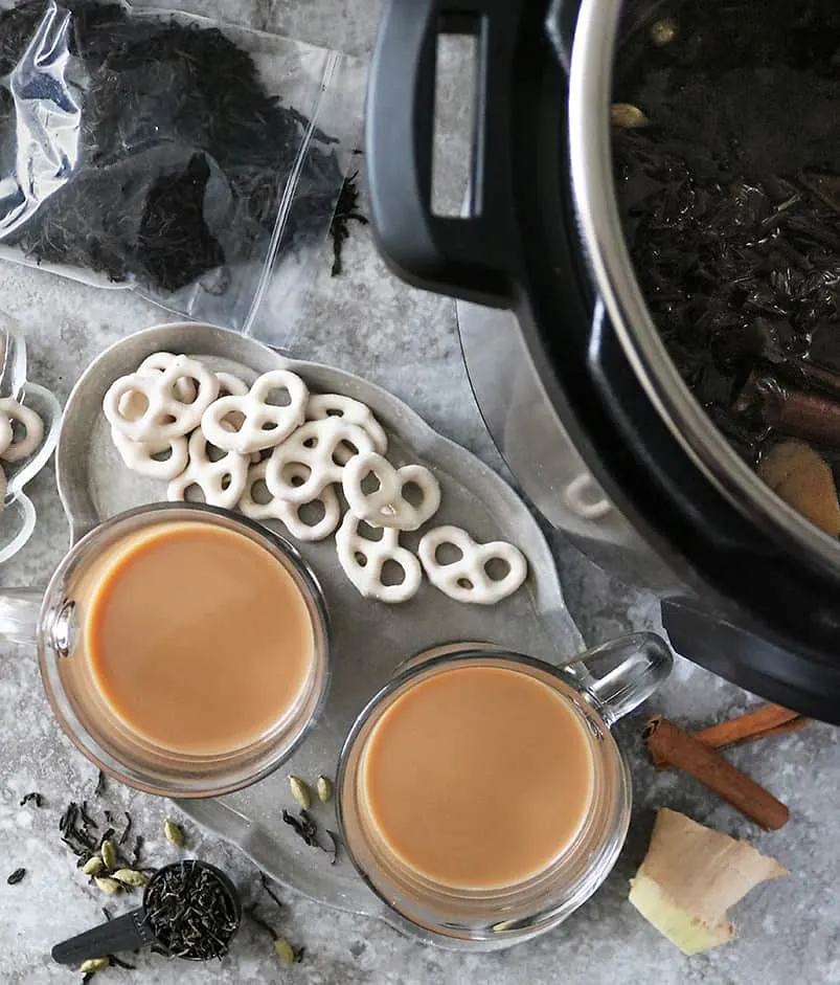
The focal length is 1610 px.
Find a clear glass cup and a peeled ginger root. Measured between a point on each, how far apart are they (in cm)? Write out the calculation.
Clear glass cup: pixel (584, 850), depth: about 50.3 cm
Peeled ginger root: pixel (695, 881), depth: about 51.4 cm
Gap in the image plane: about 3.8 cm
Depth gap = 51.4 - 50.3 = 1.1 cm
Straight-line distance = sqrt(gap in the image plane^2 + depth gap^2) = sqrt(3.8^2 + 1.1^2) = 4.0 cm
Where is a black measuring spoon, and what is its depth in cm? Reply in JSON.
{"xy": [167, 918], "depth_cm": 52.3}
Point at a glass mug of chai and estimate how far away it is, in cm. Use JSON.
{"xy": [493, 787], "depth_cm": 50.2}
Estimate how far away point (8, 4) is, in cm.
55.1
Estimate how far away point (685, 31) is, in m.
0.444
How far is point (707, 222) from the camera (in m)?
0.451
